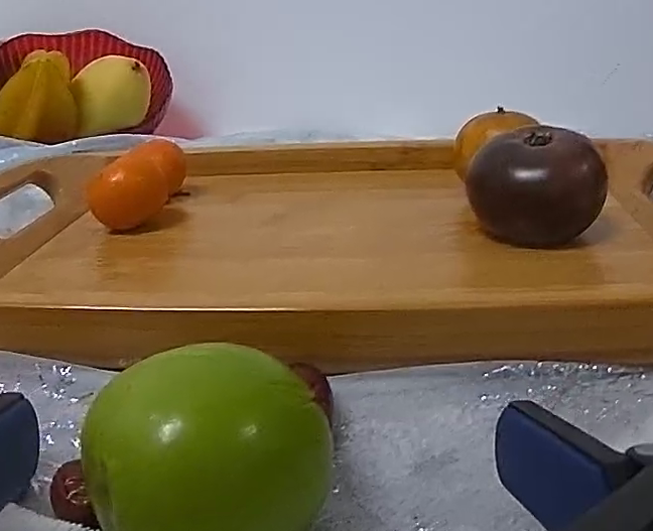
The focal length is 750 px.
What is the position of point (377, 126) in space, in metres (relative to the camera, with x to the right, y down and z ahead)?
(0.056, -0.150, 0.806)

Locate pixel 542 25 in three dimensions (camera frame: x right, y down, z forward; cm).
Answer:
(23.2, -25.0, 74.6)

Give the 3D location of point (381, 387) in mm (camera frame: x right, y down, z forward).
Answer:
(17, 38, 235)

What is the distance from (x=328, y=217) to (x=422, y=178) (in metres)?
0.087

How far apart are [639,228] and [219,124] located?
575 mm

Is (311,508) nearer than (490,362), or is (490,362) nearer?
(311,508)

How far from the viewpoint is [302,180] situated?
0.452 meters

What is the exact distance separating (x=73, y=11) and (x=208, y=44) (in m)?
0.172

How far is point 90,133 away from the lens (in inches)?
24.85

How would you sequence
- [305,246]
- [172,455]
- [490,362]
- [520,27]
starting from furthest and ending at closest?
[520,27]
[305,246]
[490,362]
[172,455]

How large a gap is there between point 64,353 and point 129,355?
2.4 cm

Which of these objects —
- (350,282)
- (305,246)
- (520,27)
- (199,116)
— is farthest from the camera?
(199,116)

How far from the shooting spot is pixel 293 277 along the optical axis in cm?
30.9

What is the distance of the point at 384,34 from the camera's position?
0.772 meters

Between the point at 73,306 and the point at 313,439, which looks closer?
the point at 313,439

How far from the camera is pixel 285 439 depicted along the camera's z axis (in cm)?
15.9

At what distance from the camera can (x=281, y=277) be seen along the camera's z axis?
0.309 m

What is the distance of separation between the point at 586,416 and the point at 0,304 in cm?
19.8

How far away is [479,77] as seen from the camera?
0.774 m

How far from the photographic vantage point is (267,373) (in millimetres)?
168

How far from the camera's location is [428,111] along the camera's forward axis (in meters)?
0.793

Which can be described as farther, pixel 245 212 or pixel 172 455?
pixel 245 212

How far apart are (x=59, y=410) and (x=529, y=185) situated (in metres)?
0.207
